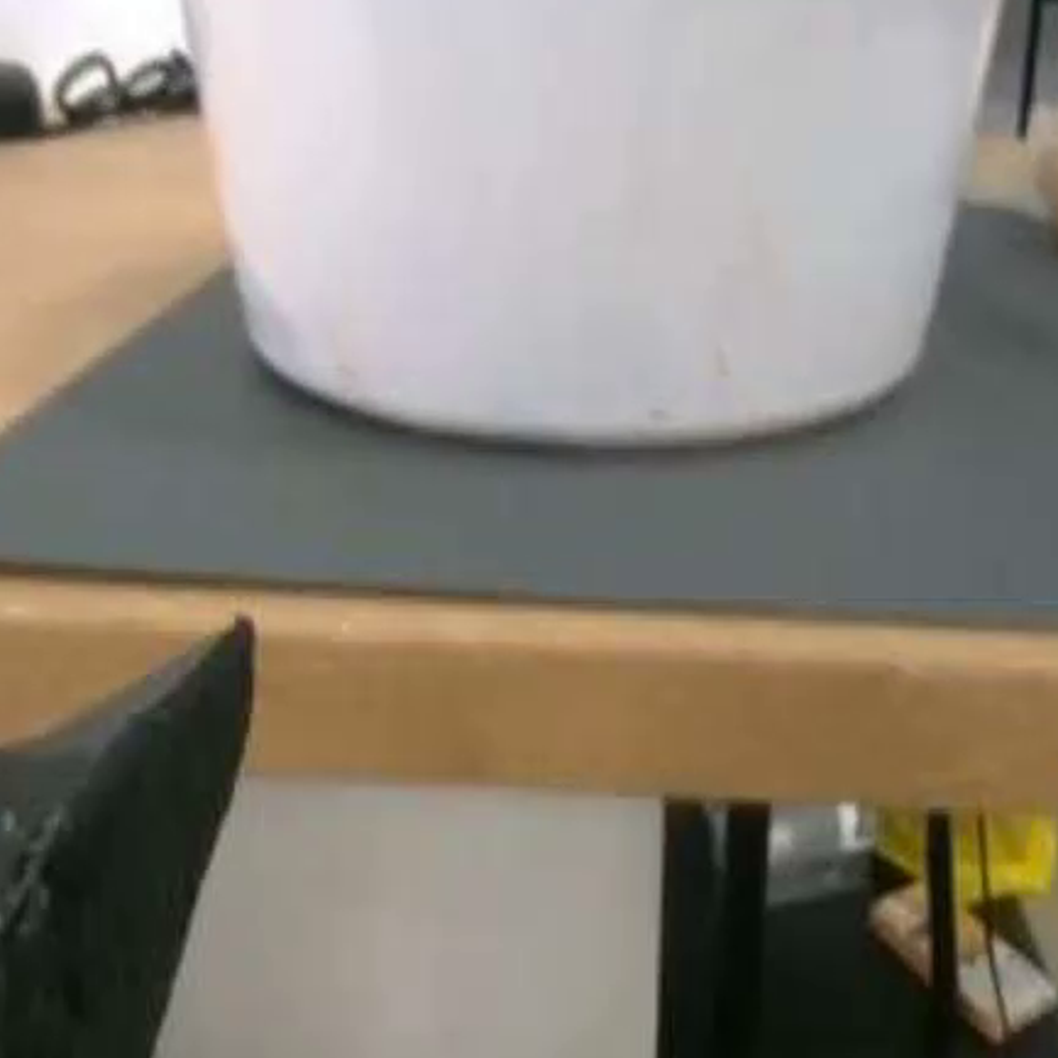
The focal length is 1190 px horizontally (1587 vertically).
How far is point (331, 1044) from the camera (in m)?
1.105
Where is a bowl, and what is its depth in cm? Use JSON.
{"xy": [582, 135], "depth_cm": 25.3}
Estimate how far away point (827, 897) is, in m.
1.399
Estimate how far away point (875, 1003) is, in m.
1.276
